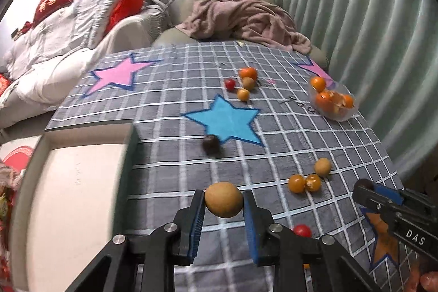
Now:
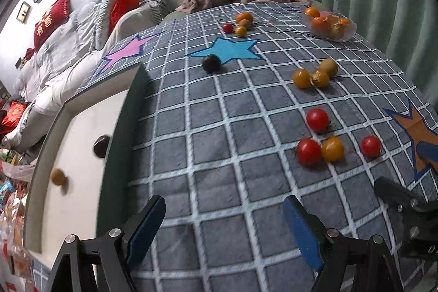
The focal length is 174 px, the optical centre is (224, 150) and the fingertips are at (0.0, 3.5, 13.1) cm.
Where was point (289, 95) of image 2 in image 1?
[281, 199]
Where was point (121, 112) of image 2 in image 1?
[114, 196]
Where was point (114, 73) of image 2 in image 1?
[102, 121]
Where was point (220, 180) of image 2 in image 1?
[214, 281]
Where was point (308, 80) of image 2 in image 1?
[302, 185]
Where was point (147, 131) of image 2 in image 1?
[140, 219]
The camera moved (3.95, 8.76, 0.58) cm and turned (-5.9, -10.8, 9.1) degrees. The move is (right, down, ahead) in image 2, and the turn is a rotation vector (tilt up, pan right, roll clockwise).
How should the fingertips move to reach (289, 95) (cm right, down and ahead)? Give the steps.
Same point in image 1: (281, 199)
Lens distortion: too large to triangulate
Estimated depth: about 17.7 cm
Right of the camera: about 7.3 cm
Down from the camera: about -6.2 cm
From the fingertips = (right, down, depth) - fingertips = (7.3, -6.2, 17.7) - (0.0, 3.5, 13.1) = (7.3, -9.7, 4.6) cm
Between the fingers? no
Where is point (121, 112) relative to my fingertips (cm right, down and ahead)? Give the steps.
Same point in image 1: (114, 196)
Lens distortion: too large to triangulate
Estimated depth: about 15.9 cm
Right of the camera: about -11.0 cm
Down from the camera: about -4.1 cm
From the fingertips = (right, down, depth) - fingertips = (-11.0, -4.1, 15.9) - (0.0, 3.5, 13.1) = (-11.0, -7.6, 2.8) cm
Between the fingers? no
